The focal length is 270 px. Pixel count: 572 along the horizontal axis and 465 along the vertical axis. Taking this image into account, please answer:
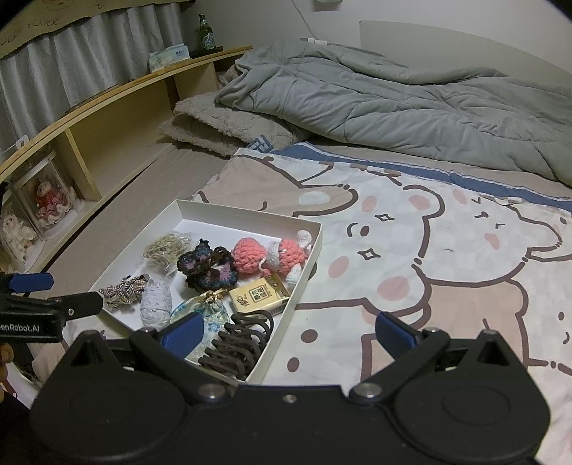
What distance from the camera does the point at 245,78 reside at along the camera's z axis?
643 mm

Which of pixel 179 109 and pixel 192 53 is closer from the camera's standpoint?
pixel 179 109

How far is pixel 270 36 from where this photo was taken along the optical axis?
3.304ft

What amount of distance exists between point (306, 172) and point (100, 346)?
0.59 m

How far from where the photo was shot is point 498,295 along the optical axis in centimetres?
31.2

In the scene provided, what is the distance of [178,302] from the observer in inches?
15.00

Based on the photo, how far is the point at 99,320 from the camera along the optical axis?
36.1 centimetres

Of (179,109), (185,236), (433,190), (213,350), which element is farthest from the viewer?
(179,109)

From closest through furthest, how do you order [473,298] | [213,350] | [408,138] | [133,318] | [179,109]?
[213,350] → [473,298] → [133,318] → [408,138] → [179,109]

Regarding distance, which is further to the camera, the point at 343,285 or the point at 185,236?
the point at 185,236

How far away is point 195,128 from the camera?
2.587ft

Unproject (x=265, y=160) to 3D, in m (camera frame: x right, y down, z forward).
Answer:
(-0.064, -0.221, 0.635)

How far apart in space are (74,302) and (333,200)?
0.47 m

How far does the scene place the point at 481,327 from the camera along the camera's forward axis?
28.5cm

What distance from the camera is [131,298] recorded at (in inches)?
14.46

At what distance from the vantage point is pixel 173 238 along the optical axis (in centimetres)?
44.6

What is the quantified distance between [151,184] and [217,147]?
0.760 ft

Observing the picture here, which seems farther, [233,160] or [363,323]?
[233,160]

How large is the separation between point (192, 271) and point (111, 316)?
0.549 feet

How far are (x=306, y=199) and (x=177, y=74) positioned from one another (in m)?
0.99

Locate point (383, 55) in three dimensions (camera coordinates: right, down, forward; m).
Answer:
(0.405, -0.847, 0.892)

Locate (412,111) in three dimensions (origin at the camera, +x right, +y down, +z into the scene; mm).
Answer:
(356, -407, 654)

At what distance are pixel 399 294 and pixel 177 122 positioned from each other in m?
0.88
